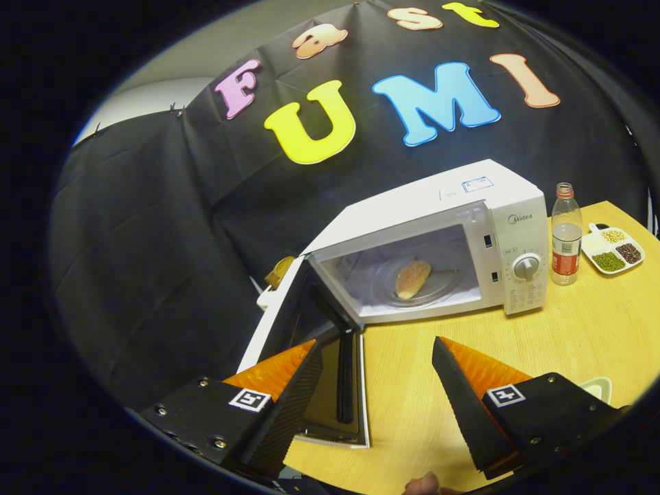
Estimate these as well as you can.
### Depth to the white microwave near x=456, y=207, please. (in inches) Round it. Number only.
10

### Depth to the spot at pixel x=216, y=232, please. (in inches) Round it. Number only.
36

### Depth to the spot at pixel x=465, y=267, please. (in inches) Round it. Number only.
16

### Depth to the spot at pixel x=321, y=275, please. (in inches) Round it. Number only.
17

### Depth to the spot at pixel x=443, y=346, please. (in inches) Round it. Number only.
4

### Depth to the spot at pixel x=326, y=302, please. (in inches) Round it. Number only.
16

